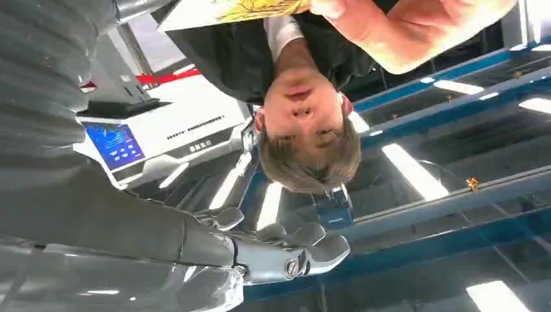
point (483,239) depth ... 201 centimeters
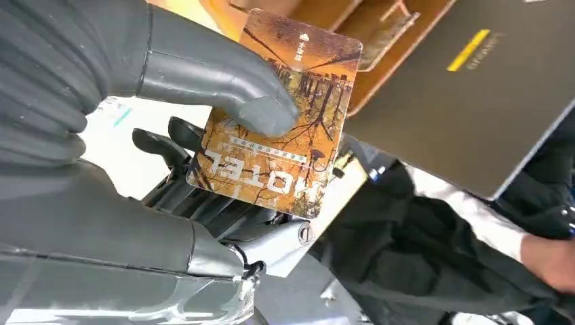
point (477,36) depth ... 40 centimeters
